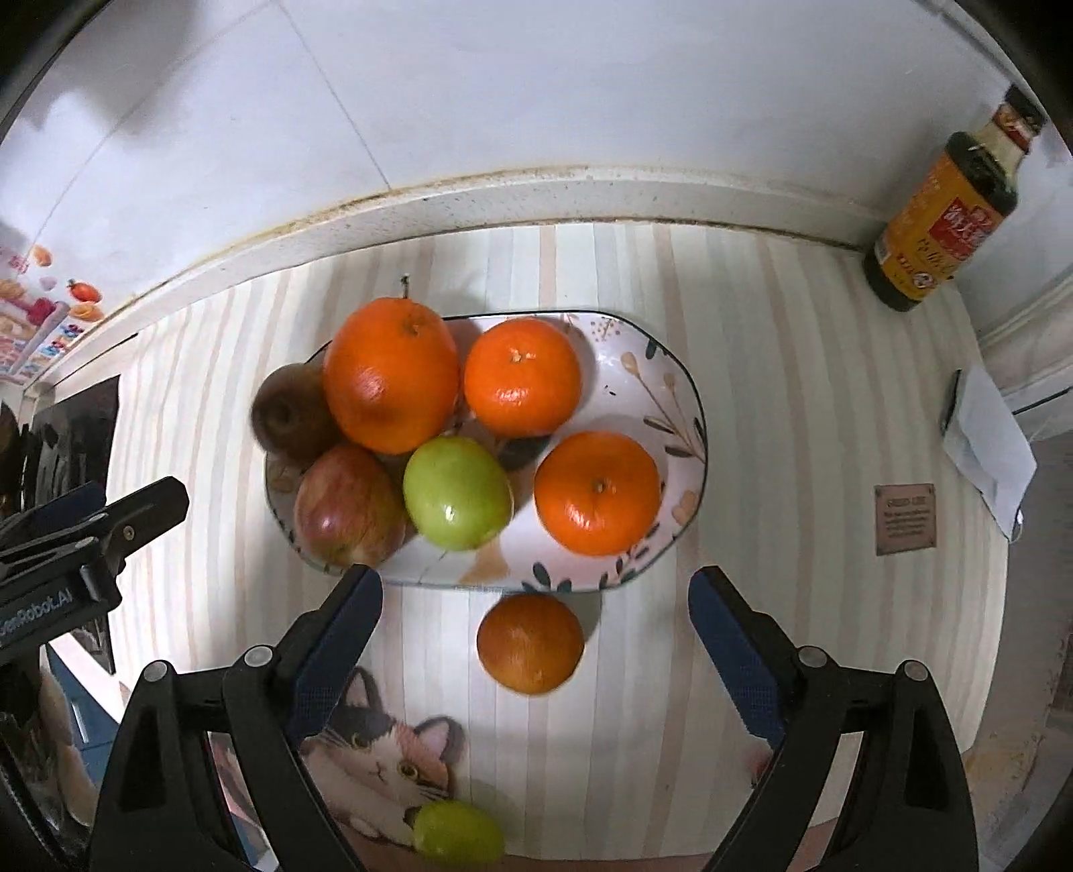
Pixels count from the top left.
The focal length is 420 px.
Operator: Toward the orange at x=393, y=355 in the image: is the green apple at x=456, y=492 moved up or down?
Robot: up
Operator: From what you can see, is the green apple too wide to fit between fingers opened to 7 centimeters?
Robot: No.
